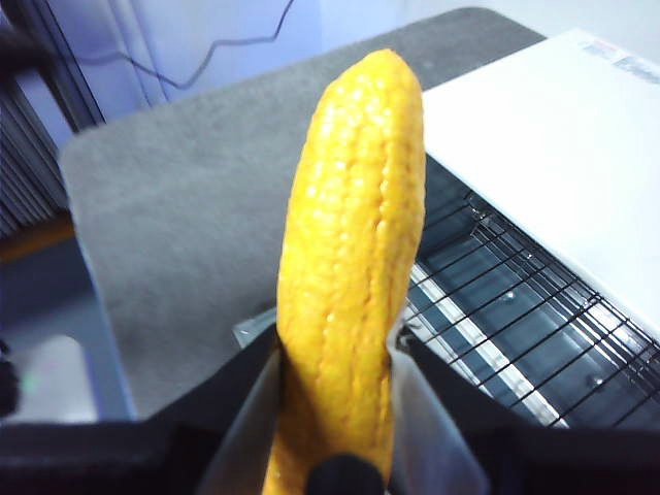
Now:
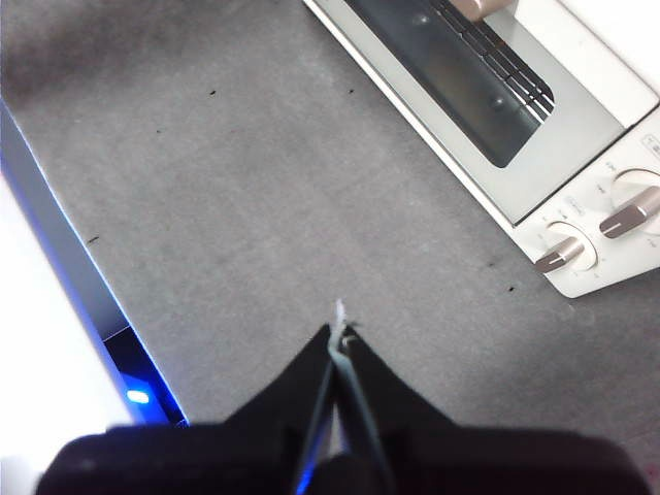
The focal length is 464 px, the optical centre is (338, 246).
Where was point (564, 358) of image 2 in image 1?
out of view
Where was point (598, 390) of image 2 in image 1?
out of view
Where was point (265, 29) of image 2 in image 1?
hidden
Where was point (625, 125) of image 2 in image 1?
out of view
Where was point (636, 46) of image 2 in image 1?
out of view
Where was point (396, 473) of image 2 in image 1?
on the gripper
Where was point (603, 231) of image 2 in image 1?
out of view
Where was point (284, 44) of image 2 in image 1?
hidden
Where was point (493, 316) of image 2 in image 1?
out of view
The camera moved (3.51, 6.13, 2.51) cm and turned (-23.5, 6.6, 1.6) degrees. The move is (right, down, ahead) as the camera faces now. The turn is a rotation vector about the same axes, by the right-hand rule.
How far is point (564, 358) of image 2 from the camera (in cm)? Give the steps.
Same point in image 1: out of view, so can't triangulate
Depth by eye: about 35.3 cm
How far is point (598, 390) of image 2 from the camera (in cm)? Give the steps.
Same point in image 1: out of view, so can't triangulate
Depth by eye: about 34.7 cm
